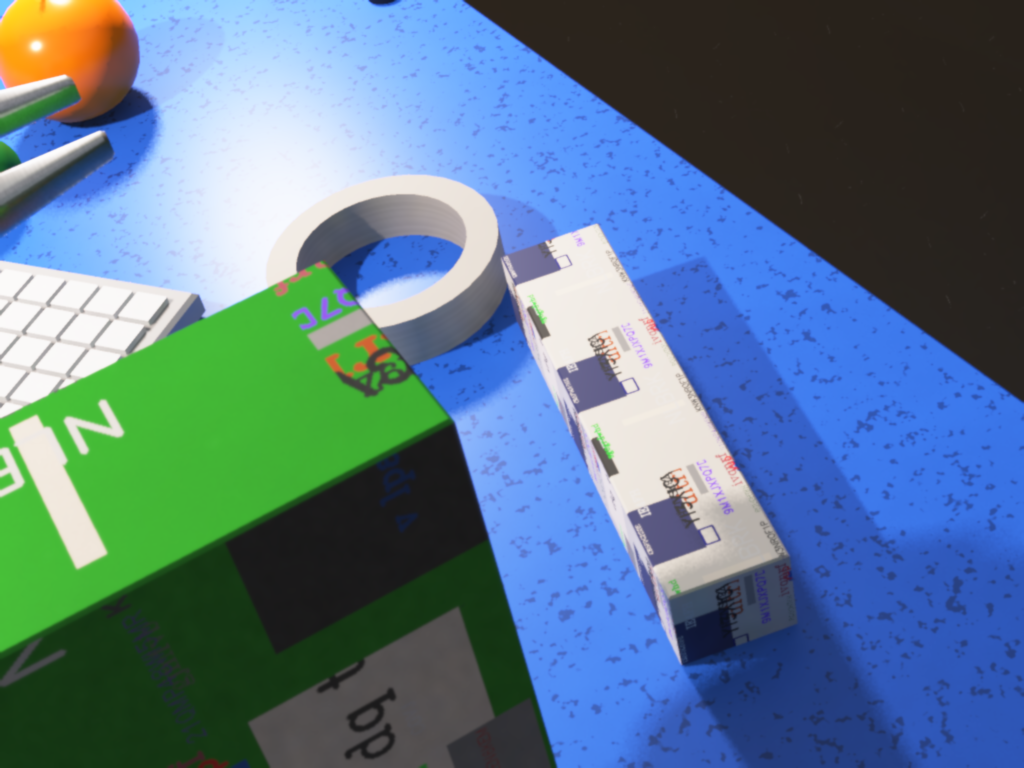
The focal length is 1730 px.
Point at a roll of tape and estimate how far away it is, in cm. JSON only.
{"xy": [404, 215], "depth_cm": 78.6}
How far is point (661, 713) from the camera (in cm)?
58.1
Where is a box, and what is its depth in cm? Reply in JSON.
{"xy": [651, 448], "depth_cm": 61.7}
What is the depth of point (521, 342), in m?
0.727
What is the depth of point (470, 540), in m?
0.340
